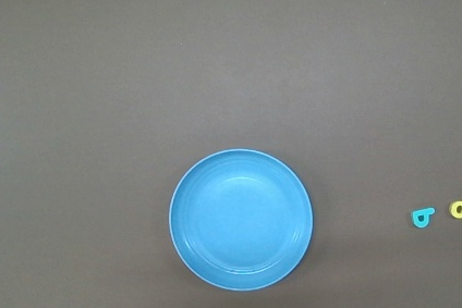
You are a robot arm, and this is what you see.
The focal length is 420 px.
**Is the blue plate near (241, 216) more than 0.4 meters wide, edge to edge? Write 1 for yes and 0 for no.**
0

**Give me the depth of the blue plate near (241, 216). I need it in m.**
about 0.597 meters

